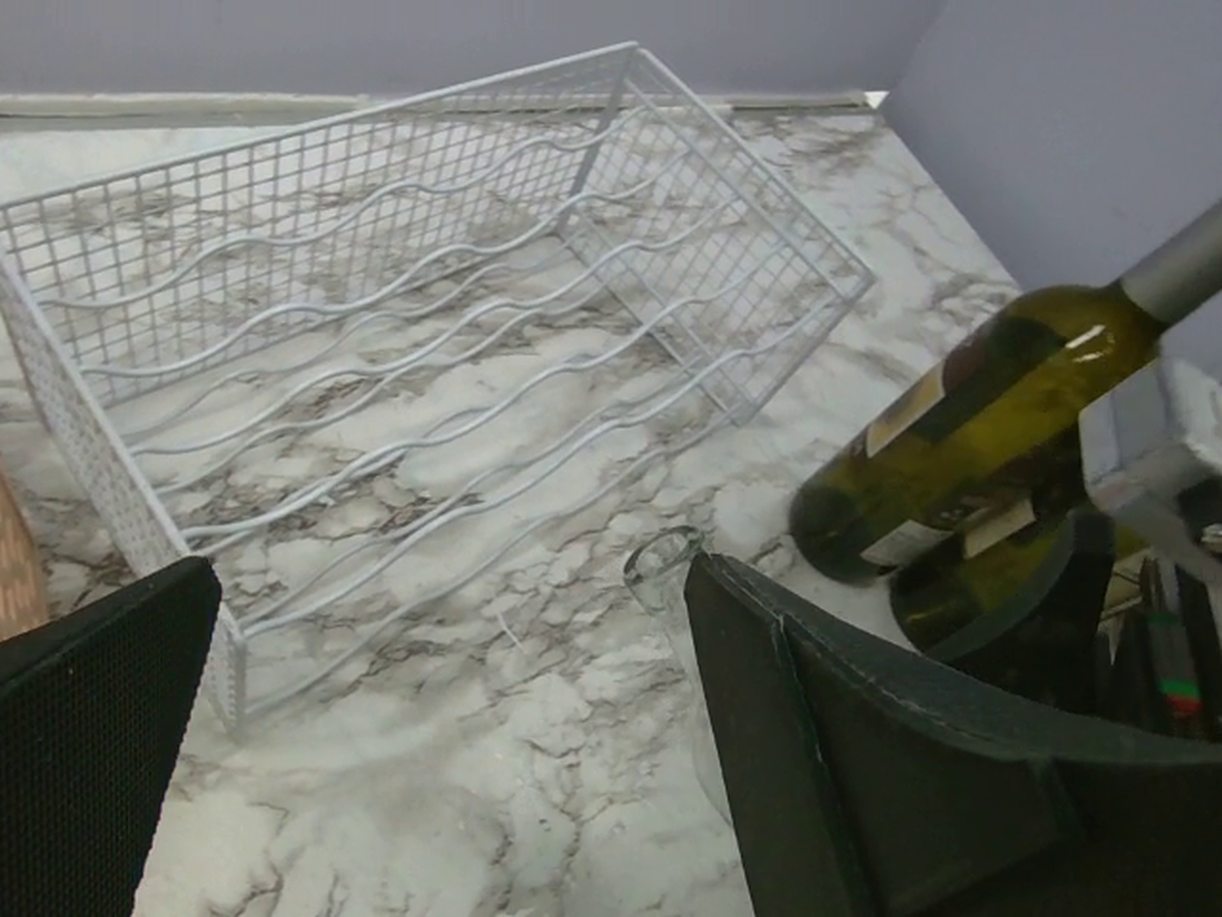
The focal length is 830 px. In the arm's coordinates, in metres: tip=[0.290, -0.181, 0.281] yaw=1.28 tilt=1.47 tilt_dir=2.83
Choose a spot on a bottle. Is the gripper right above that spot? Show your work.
Bottle: pixel (946, 459)
Spot straight below the gripper: (316, 840)
Error right in the image ~ 0.280 m
Error up in the image ~ 0.164 m
Image right, in the arm's axes = (cos(yaw), sin(yaw)) = (cos(1.28), sin(1.28)) = (0.287, 0.958)
Image up, in the arm's axes = (-sin(yaw), cos(yaw)) = (-0.958, 0.287)
Move = error right * image right + error up * image up = 0.280 * (0.287, 0.958) + 0.164 * (-0.958, 0.287) = (-0.077, 0.315) m
New position = tip + move = (0.290, -0.181) + (-0.077, 0.315) = (0.213, 0.134) m
Length of the move = sqrt((-0.077)**2 + 0.315**2) = 0.324 m
Lined up (within 0.02 m)? 0.324 >= 0.02, so no
